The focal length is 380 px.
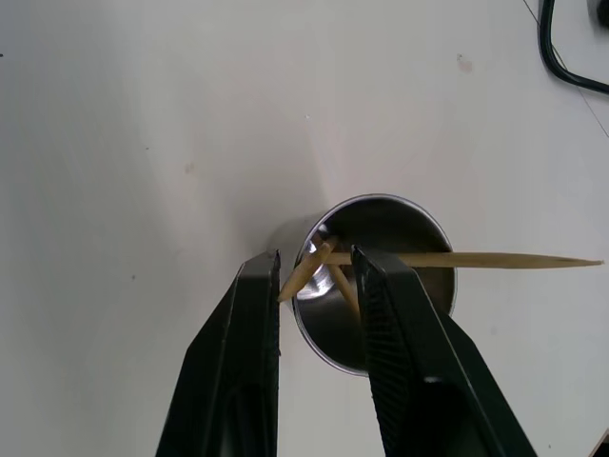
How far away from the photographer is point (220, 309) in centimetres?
7.0

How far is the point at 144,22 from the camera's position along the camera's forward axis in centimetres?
19.2

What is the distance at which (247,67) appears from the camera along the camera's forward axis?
0.210 m

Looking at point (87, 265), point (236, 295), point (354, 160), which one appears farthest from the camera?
point (354, 160)

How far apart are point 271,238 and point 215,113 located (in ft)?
0.246

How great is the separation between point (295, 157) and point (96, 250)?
11.7 cm

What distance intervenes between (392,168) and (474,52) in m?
0.109

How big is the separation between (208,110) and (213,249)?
0.248 feet

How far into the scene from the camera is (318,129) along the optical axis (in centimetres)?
22.3

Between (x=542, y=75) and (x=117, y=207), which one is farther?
(x=542, y=75)

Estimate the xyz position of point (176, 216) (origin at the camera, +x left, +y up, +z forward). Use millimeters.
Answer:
(65, 6, 198)

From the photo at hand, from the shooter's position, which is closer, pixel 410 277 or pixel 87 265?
pixel 410 277

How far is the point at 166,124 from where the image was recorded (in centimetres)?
19.7

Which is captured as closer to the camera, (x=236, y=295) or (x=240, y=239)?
(x=236, y=295)

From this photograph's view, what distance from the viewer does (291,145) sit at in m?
0.218

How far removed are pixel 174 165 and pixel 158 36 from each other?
6.8 centimetres

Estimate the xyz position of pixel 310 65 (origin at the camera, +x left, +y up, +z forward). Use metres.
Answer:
(-0.007, 0.097, 0.221)

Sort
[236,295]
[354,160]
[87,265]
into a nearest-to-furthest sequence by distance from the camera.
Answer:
[236,295] < [87,265] < [354,160]

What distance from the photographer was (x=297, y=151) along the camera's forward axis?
21.9 centimetres

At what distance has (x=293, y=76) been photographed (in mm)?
218

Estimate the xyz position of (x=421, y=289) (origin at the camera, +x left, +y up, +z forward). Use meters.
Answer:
(-0.023, -0.012, 0.071)

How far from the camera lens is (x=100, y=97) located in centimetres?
18.7

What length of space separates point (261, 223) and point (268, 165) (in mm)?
33
